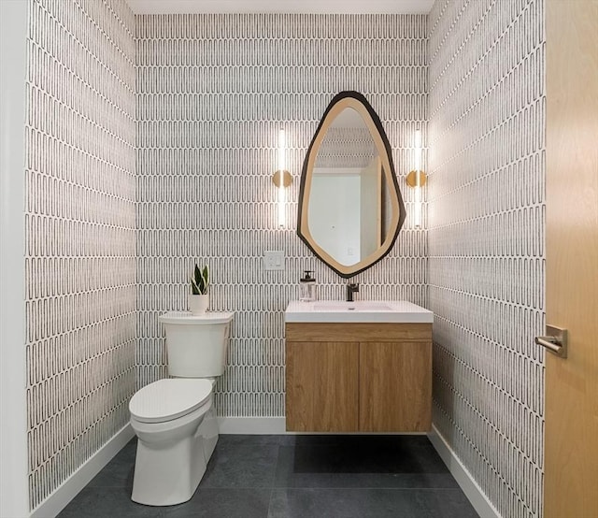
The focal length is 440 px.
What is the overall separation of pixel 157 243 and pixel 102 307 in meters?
0.59

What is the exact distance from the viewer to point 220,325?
2.54 meters

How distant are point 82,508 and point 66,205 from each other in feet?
4.42

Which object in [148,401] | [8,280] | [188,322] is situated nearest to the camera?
[8,280]

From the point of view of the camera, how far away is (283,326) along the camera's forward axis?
2.78 metres

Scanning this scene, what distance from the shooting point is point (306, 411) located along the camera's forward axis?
2221mm

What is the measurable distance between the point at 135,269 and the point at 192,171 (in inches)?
28.0

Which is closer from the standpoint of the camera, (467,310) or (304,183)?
(467,310)

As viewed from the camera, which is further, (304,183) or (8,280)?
(304,183)

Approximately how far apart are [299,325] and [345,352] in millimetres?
264

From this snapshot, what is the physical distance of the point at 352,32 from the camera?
2.75m

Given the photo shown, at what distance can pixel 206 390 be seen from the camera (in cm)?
219

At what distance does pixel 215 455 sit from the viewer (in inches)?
96.8

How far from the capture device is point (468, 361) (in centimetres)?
207

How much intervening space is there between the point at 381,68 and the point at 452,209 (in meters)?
1.08

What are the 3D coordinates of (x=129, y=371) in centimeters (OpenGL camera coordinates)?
(-104, -69, -270)

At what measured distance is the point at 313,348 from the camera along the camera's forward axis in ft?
7.27

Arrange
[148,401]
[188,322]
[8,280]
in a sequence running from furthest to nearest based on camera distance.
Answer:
1. [188,322]
2. [148,401]
3. [8,280]

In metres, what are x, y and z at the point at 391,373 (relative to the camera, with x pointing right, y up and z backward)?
(0.46, -0.57, -2.21)

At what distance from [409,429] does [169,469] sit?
116 cm

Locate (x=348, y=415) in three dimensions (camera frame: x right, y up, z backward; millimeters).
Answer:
(252, -788, -2215)

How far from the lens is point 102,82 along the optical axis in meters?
2.33

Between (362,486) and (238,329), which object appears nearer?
(362,486)
